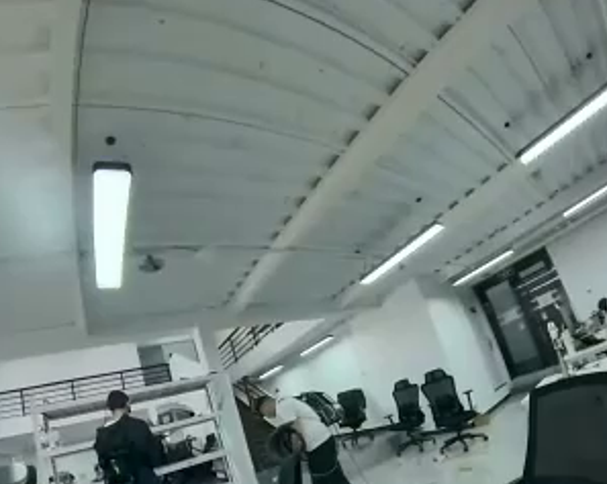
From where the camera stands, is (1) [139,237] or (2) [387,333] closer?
(1) [139,237]

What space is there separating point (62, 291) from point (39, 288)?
215 mm

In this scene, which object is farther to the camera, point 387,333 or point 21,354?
point 387,333

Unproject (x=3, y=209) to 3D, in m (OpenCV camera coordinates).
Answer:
(-1.862, -0.392, 1.533)

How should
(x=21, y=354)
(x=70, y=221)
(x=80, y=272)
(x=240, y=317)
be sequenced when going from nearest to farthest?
(x=70, y=221) → (x=80, y=272) → (x=21, y=354) → (x=240, y=317)

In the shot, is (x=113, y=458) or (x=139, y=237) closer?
(x=113, y=458)

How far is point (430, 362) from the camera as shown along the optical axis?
4642 mm

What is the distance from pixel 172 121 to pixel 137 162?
0.348m

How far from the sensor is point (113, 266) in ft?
6.402

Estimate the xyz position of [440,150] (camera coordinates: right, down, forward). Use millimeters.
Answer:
(1228, -876, 2925)

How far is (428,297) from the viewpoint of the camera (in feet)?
16.499

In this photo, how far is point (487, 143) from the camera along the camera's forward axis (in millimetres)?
3033

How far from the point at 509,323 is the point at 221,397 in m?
5.315

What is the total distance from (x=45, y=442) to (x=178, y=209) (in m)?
2.374

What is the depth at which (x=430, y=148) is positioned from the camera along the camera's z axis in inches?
112.42

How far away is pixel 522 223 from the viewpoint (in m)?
4.817

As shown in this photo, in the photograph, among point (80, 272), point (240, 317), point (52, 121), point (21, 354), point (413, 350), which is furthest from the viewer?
point (413, 350)

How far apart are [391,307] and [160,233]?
3986 millimetres

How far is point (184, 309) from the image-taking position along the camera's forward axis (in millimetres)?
3725

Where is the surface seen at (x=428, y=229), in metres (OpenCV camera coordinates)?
(1.259, -0.168, 3.244)

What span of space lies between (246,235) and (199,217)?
582 millimetres

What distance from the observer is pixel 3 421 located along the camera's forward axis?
4.603 m

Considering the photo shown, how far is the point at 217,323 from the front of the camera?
3878 millimetres
